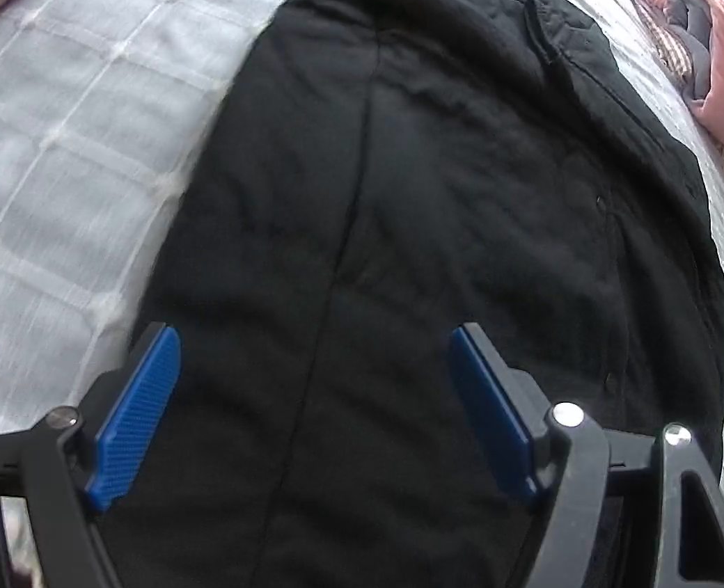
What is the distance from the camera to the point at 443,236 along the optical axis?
0.793 feet

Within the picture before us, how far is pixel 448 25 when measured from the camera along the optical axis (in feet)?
0.919

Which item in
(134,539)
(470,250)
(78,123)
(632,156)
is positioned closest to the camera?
(134,539)

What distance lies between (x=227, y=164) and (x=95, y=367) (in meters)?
0.112

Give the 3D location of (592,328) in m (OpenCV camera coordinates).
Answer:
(0.170, 0.031, 0.288)

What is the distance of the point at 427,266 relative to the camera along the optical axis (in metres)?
0.229

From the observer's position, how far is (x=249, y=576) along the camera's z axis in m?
0.147

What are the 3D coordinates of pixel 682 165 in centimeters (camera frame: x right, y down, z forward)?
(42.1, -14.1, 42.9)

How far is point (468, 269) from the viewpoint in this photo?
0.244 metres

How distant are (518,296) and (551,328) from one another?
0.036 meters

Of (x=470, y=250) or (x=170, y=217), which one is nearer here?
(x=170, y=217)

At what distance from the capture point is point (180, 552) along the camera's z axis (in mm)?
138

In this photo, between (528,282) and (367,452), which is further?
(528,282)

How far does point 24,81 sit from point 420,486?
11.62 inches

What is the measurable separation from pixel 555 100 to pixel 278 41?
0.797 feet

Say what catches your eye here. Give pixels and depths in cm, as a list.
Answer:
- black padded coat (434, 213): 24.3 cm
- grey checked bedspread (3, 172): 14.9 cm

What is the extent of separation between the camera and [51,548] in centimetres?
4.4

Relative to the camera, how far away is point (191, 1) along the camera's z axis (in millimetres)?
226
